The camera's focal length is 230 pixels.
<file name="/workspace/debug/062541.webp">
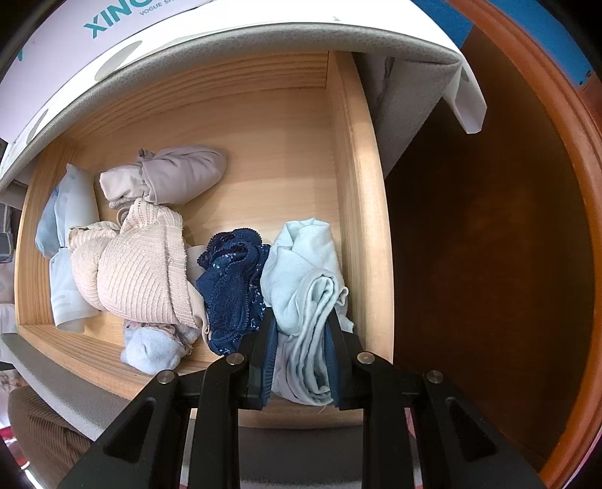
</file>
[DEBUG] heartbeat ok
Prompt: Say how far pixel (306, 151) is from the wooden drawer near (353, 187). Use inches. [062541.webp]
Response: Around 3.5 inches.

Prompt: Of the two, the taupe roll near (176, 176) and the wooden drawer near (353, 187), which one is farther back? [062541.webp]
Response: The taupe roll lies farther out.

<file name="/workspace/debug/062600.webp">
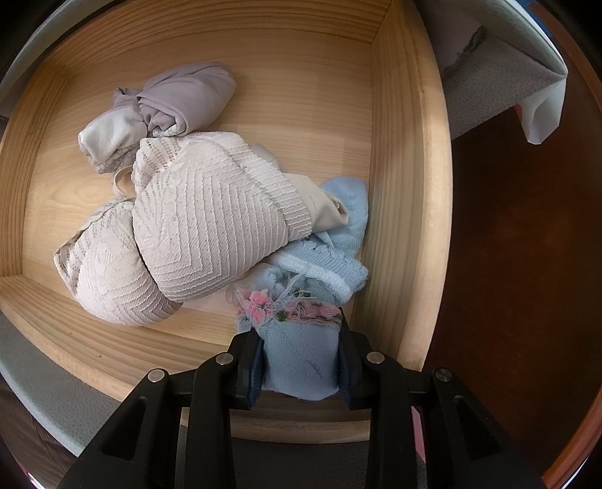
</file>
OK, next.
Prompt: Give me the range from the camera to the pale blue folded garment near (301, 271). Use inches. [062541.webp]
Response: Estimated at 4.8 inches.

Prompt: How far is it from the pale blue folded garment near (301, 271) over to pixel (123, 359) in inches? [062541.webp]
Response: My estimate is 6.5 inches.

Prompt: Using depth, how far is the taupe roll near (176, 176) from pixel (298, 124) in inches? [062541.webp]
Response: ~4.8 inches

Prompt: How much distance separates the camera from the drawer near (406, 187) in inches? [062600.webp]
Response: Somewhere near 4.3 inches.

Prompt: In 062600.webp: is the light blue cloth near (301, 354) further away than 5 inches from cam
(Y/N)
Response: N.

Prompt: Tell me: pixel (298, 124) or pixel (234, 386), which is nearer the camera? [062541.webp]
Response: Closer: pixel (234, 386)

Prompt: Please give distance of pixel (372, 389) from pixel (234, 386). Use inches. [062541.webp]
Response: About 1.8 inches, straight-line.

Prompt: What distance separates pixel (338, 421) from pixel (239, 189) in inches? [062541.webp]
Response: 7.5 inches

